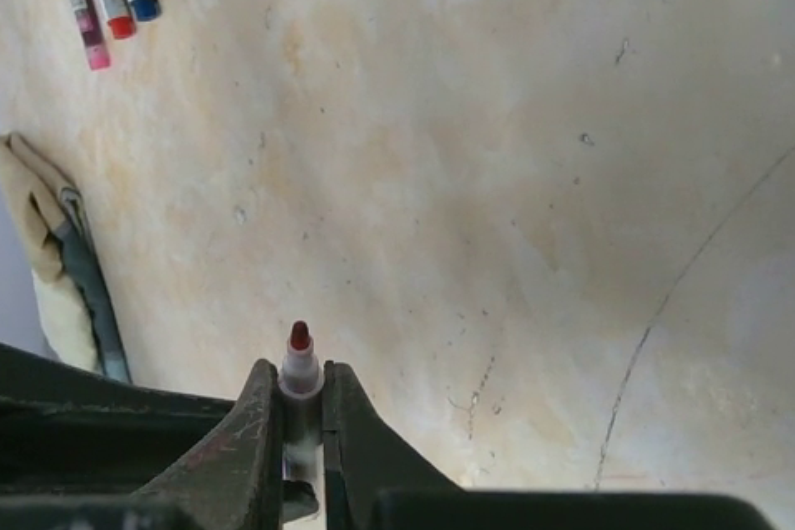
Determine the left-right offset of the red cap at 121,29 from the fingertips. left by 89 mm
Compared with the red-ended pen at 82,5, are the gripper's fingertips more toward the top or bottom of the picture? bottom
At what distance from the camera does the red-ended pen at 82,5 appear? ~323 mm
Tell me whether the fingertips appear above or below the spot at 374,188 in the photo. below
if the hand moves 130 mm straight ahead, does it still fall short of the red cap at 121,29 yes
